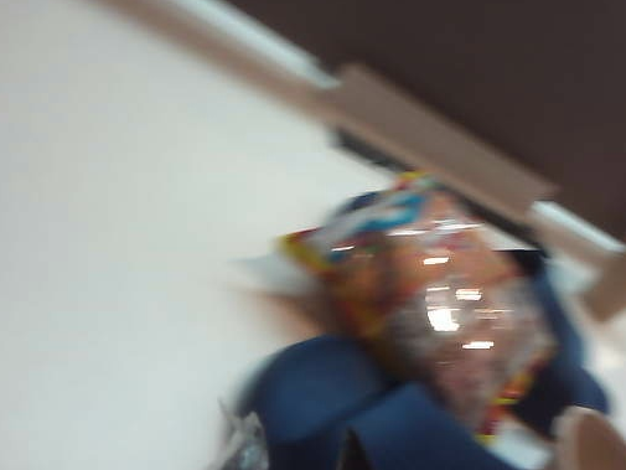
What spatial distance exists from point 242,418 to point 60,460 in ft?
0.262

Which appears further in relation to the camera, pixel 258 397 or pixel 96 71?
pixel 96 71

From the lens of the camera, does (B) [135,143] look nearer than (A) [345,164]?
Yes

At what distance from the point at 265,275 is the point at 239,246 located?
27 mm

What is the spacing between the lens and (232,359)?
30.2 cm

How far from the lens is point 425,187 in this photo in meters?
0.382

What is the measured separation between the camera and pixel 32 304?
10.28 inches

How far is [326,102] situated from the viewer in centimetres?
64.3

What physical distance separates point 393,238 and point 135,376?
6.22 inches

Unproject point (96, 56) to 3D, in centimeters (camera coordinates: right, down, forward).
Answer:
(-16.2, -13.4, 43.6)

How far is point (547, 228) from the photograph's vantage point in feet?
2.708

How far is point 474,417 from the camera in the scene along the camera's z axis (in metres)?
0.319

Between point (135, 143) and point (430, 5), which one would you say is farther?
point (430, 5)

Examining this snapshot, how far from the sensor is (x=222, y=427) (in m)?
0.270

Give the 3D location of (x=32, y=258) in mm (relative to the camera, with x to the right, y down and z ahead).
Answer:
(-131, 11, 278)

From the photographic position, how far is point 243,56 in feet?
1.999

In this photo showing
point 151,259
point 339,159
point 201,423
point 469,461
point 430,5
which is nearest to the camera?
point 469,461

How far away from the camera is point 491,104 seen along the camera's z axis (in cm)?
70.7

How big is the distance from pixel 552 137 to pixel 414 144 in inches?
8.31

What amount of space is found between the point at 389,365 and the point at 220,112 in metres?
0.268

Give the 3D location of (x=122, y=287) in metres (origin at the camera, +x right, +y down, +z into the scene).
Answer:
(-0.096, 0.026, 0.296)

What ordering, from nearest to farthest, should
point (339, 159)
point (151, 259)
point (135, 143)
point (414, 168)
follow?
point (151, 259)
point (135, 143)
point (339, 159)
point (414, 168)

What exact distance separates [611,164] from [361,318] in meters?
0.632
